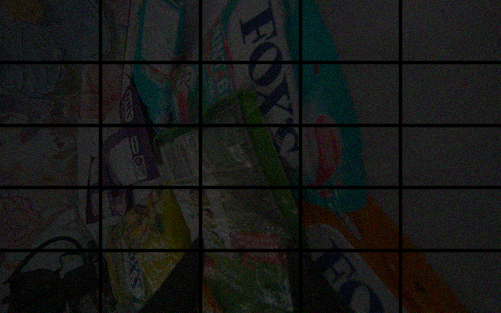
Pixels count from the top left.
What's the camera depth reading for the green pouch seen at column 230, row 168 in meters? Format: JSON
{"result_m": 0.103}

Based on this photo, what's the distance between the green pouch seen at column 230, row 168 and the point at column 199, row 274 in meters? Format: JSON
{"result_m": 0.052}

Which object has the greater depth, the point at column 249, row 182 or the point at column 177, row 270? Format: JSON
{"result": "point at column 249, row 182"}

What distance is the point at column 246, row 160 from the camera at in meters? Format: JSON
{"result_m": 0.093}

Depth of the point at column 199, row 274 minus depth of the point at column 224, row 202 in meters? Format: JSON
{"result_m": -0.035}

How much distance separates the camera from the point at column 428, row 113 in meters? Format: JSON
{"result_m": 0.088}

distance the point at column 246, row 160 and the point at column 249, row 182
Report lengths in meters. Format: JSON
{"result_m": 0.013}

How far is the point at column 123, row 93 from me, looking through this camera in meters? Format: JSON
{"result_m": 0.310}

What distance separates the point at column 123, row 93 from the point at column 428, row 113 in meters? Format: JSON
{"result_m": 0.387}

